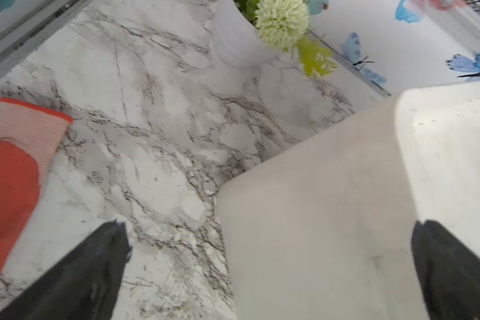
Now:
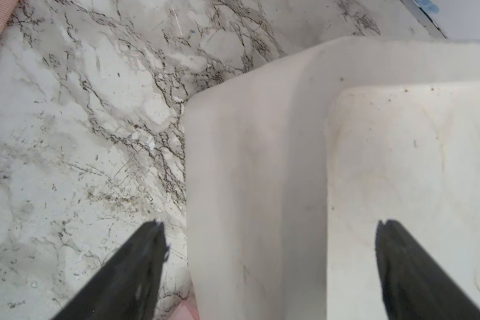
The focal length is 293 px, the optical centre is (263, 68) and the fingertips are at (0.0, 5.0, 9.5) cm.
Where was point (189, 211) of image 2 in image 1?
[237, 305]
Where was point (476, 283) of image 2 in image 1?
out of view
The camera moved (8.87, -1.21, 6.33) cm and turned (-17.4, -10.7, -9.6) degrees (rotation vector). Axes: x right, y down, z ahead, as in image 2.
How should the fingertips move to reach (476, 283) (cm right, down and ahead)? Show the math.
Same point in image 1: out of view, so can't triangulate
Depth ≈ 14.8 cm
Right of the camera ≈ 10.8 cm
Down from the camera ≈ 10.2 cm
Offset = (right, down, depth) − fingertips = (10.8, 10.2, 14.8) − (0.0, 5.0, 9.5) = (10.8, 5.2, 5.3) cm
Is that point where the fingertips would close? no
